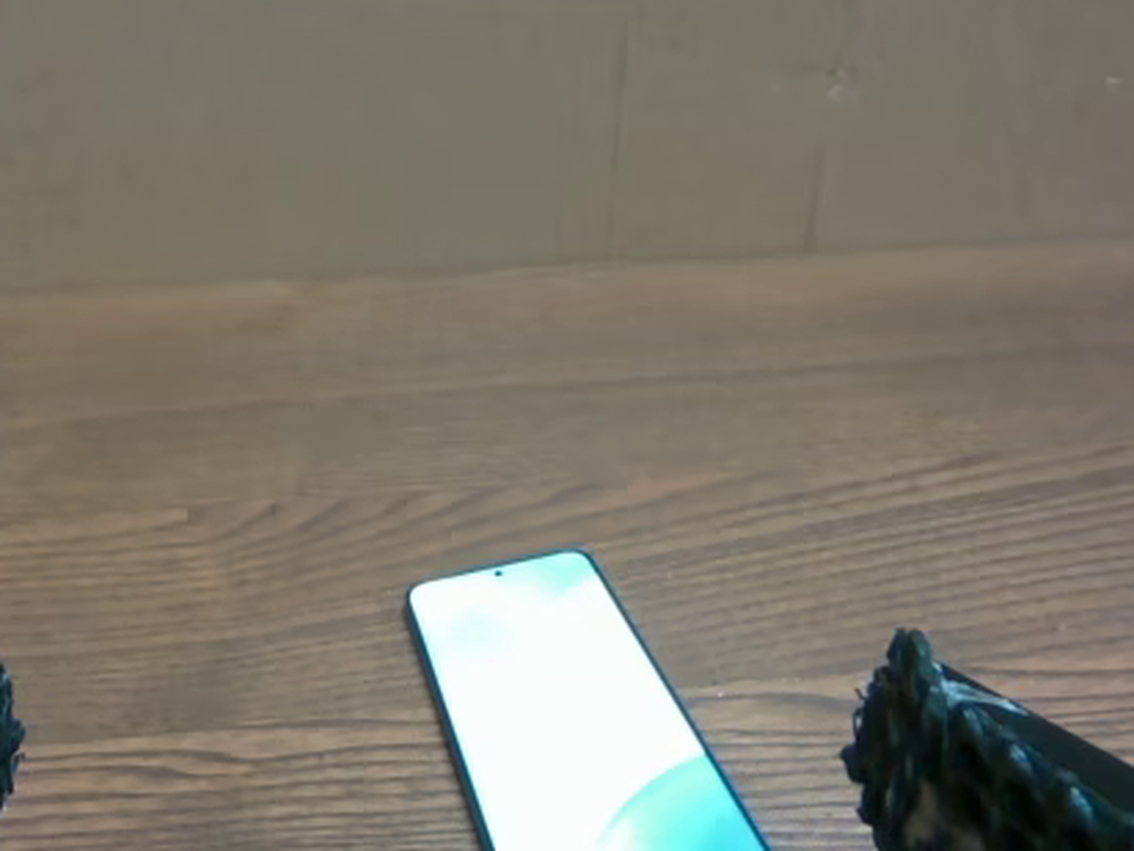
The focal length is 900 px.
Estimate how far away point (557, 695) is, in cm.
29.5
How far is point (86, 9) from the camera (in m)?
0.53
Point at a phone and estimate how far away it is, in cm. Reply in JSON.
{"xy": [601, 794], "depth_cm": 26.4}
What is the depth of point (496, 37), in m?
0.56
